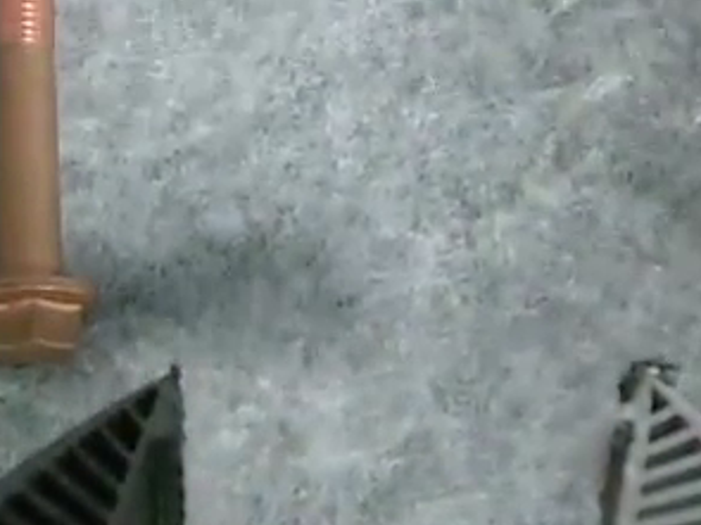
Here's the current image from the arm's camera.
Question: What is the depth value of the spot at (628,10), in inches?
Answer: 7.7 inches.

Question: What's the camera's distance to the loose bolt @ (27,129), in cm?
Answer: 15.8 centimetres.

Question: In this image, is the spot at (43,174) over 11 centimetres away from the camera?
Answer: Yes.

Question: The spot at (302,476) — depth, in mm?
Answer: 164 millimetres.

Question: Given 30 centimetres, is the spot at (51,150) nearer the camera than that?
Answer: Yes.

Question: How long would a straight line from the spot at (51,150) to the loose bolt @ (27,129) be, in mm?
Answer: 5 millimetres.

